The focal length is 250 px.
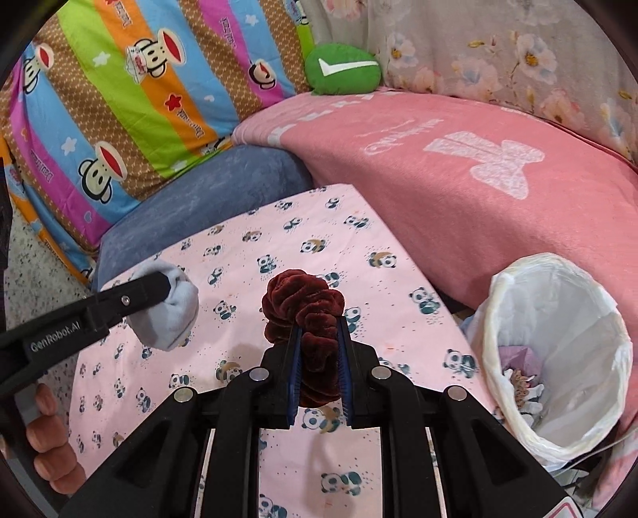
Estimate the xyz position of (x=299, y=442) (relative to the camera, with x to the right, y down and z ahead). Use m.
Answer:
(-0.019, 0.157, 0.182)

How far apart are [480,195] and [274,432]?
1.284 feet

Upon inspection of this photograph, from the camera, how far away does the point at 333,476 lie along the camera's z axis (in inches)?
6.12

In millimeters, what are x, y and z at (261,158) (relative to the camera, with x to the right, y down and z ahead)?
(-177, -330, 676)

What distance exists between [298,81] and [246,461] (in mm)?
1250

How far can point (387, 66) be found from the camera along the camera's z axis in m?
0.79

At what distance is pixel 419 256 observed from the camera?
1.513 ft

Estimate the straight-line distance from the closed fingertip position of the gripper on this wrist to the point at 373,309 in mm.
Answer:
143

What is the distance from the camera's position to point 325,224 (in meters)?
0.38

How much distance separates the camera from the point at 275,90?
0.85 meters

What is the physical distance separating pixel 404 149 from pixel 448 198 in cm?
14.0

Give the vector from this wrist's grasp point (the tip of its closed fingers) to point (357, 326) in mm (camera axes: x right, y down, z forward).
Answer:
(38, 24, 123)

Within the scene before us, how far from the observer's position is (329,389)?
0.10 meters

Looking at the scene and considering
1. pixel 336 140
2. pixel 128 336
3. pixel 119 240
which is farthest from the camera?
pixel 119 240

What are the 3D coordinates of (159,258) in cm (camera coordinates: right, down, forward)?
(-33.5, -2.2, 43.7)

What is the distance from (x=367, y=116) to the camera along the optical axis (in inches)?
23.61

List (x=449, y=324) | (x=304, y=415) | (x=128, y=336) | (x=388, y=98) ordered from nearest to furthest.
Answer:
(x=304, y=415)
(x=449, y=324)
(x=128, y=336)
(x=388, y=98)

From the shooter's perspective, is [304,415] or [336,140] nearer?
[304,415]

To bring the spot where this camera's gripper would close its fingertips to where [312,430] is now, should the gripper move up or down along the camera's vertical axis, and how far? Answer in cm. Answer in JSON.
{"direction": "down", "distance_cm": 11.0}

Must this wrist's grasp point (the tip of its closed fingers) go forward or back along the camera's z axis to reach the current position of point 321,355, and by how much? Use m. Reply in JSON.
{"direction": "back", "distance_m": 0.036}

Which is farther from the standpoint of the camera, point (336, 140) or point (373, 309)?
point (336, 140)

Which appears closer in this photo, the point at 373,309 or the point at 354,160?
the point at 373,309

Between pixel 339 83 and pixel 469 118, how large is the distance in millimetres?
647

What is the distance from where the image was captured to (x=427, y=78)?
731 millimetres

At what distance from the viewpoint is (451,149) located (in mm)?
380

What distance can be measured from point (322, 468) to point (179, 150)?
3.265 feet

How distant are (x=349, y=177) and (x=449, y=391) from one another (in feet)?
1.65
